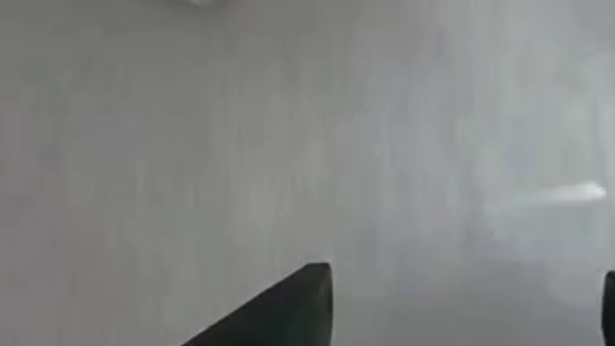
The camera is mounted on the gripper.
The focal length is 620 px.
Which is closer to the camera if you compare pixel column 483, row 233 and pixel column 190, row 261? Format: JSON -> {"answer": "pixel column 483, row 233"}
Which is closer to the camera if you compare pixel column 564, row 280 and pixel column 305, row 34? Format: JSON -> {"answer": "pixel column 564, row 280"}
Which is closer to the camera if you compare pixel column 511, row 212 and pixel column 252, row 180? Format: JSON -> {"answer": "pixel column 511, row 212"}
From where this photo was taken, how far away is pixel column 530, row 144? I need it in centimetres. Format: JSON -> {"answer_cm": 22.9}
